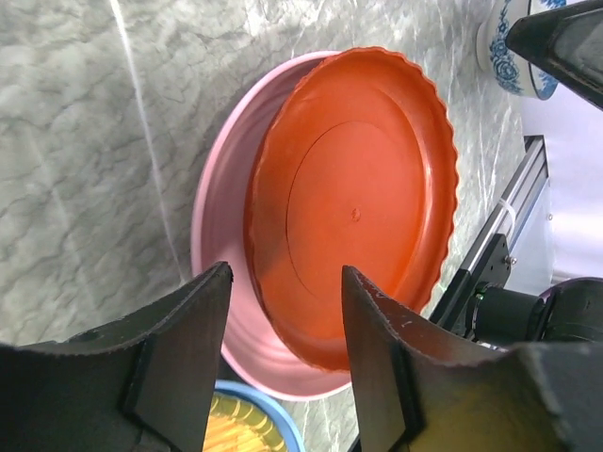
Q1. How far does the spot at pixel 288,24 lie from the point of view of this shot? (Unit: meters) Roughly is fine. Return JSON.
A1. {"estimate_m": 0.21}

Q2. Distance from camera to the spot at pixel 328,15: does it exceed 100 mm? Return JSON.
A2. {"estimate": true}

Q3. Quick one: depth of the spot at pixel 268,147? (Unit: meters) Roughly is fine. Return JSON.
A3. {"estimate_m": 0.15}

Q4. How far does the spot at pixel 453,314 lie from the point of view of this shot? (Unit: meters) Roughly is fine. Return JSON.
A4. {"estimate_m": 0.38}

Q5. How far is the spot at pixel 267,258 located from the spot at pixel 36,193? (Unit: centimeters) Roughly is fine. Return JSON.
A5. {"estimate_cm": 9}

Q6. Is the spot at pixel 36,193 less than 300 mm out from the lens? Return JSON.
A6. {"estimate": true}

